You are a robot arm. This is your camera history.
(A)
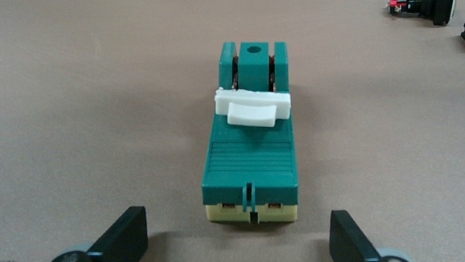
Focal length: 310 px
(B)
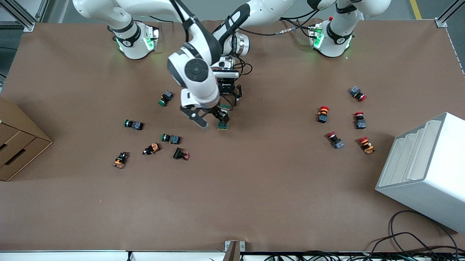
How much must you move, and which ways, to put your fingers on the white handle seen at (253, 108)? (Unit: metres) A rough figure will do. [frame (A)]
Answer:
0.01 meters to the right, 0.06 meters up, 0.01 meters back
